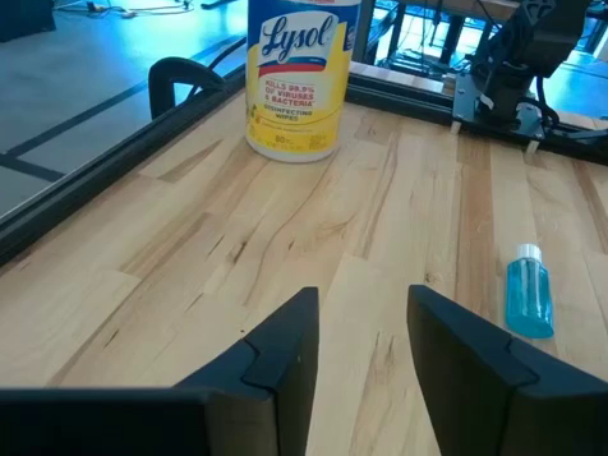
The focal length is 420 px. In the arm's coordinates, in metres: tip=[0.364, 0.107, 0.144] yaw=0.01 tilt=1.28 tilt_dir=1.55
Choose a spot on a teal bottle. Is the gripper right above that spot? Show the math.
Teal bottle: pixel (529, 293)
Where the gripper would land: below the image
Error right in the image ~ 0.163 m
Error up in the image ~ 0.151 m
Image right, in the arm's axes = (cos(yaw), sin(yaw)) = (cos(0.01), sin(0.01)) = (1.000, 0.010)
Image up, in the arm's axes = (-sin(yaw), cos(yaw)) = (-0.010, 1.000)
Move = error right * image right + error up * image up = 0.163 * (1.000, 0.010) + 0.151 * (-0.010, 1.000) = (0.161, 0.153) m
New position = tip + move = (0.364, 0.107) + (0.161, 0.153) = (0.525, 0.260) m
Distance to move = sqrt(0.161**2 + 0.153**2) = 0.222 m
Lined up (within 0.02 m)? 0.222 >= 0.02, so no
